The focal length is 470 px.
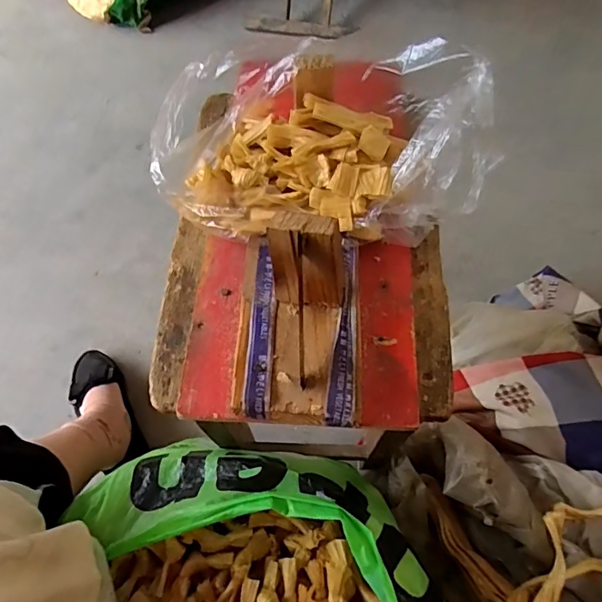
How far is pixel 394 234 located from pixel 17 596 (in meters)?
0.398

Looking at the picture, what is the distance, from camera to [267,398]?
31.1 centimetres

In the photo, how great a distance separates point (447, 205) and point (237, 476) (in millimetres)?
667

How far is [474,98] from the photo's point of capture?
357 mm

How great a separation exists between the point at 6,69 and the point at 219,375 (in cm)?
132.1

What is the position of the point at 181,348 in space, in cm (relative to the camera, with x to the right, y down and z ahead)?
(-9.2, 3.6, 36.5)

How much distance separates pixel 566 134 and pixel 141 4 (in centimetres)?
108.3

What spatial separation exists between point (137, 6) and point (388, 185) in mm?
1155

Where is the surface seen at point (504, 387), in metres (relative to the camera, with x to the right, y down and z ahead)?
(0.254, 0.108, 0.590)

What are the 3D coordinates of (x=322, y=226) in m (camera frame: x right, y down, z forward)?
(0.013, -0.046, 0.290)

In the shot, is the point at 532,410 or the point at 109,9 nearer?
the point at 532,410

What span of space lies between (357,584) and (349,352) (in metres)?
0.256

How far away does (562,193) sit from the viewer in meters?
1.044

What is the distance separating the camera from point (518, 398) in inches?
22.55

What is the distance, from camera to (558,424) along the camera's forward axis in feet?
1.819

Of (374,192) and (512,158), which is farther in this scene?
(512,158)

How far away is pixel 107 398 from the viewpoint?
2.357ft

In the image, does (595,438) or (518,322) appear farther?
(518,322)

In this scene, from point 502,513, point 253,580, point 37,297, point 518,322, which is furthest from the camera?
point 37,297

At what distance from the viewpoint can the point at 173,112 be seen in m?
0.386

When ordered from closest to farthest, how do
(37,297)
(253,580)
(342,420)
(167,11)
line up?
(342,420) < (253,580) < (37,297) < (167,11)

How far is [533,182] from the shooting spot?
1074 millimetres

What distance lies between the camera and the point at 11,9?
135.3cm
